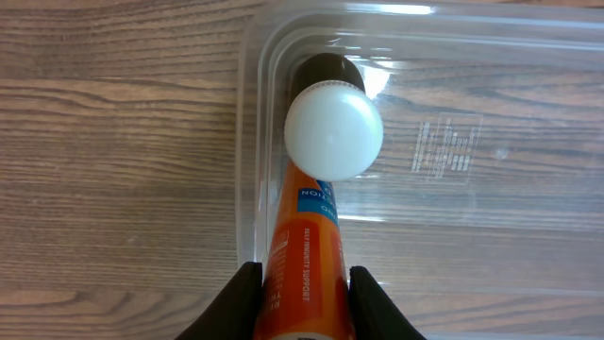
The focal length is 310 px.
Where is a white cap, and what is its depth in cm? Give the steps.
Position in the image: (334, 127)
Edges: (333, 80), (333, 180)
Size in the image = 180 - 80 = 100 px
Physical size ≈ 2.9 cm
Distance = focal length × physical size / size in the image = 310 × 2.9 / 100 = 9.0 cm
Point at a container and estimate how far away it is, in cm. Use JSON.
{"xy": [470, 212], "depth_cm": 22.4}
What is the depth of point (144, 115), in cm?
20.1
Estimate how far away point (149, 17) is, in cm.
18.4
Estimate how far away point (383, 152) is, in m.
0.21
